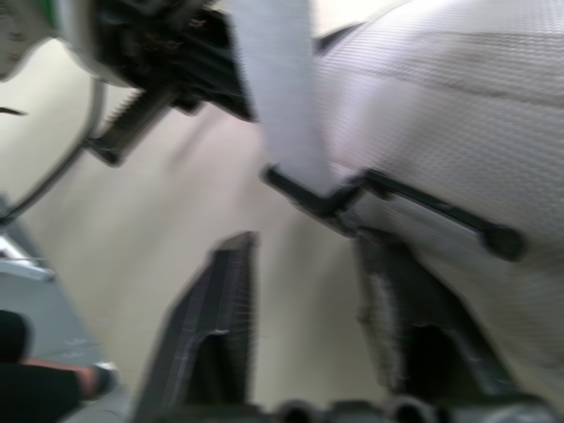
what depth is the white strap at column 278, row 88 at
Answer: It's roughly 7.1 cm from the lens.
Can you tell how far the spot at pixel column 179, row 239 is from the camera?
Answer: Estimated at 16.4 cm.
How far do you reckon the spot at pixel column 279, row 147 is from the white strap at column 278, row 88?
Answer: 1.9 cm or so.
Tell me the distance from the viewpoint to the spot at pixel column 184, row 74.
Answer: It's 13.2 cm away.
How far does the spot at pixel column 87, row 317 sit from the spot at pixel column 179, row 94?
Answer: Around 11.6 cm, point to point.
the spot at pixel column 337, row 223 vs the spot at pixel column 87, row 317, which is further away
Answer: I think the spot at pixel column 87, row 317.
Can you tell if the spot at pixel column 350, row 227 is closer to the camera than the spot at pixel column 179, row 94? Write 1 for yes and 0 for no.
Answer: 1
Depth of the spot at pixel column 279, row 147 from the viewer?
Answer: The depth is 8.8 cm.
